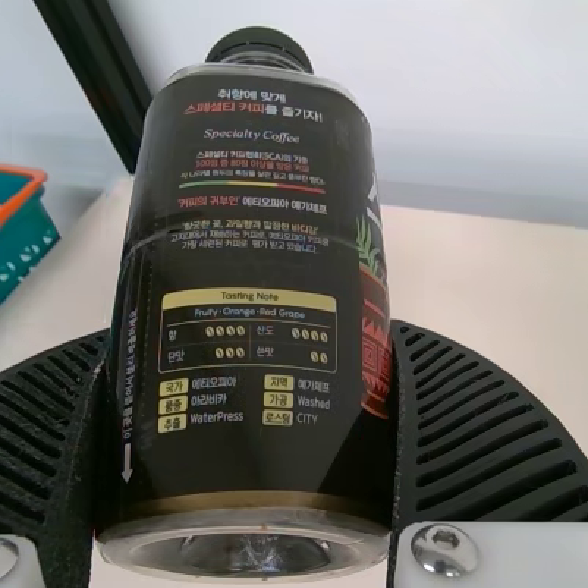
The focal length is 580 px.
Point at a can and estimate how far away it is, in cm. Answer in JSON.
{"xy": [250, 467], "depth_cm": 8.8}
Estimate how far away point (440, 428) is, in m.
0.090
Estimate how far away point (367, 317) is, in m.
0.105
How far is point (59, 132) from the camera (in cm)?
66.1
